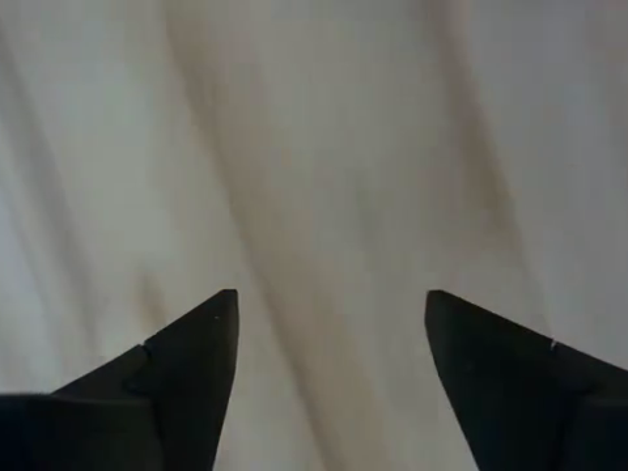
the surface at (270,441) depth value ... 0.261 m.
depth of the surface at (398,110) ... 0.215 m.
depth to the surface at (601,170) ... 0.196 m.
